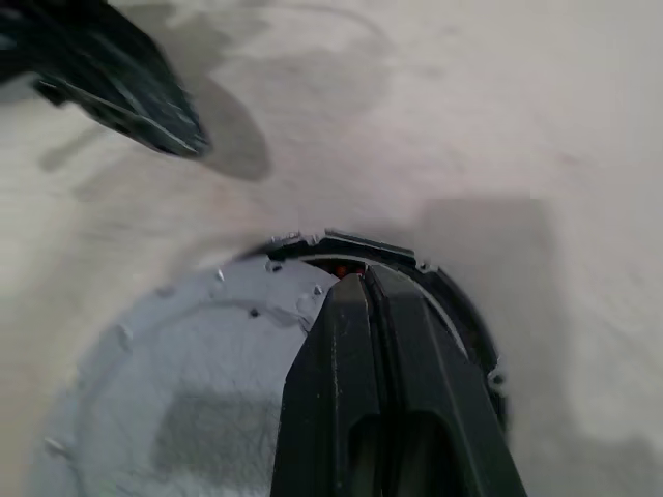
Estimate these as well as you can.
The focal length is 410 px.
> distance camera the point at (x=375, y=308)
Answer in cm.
That's 7.5 cm.
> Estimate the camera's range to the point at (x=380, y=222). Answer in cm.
Somewhere near 16.7 cm.
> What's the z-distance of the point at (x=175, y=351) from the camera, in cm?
10.1 cm from the camera.
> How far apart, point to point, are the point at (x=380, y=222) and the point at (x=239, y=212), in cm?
Close to 5.9 cm.
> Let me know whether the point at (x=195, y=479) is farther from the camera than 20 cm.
Nope
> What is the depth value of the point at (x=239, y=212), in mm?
Depth: 173 mm.
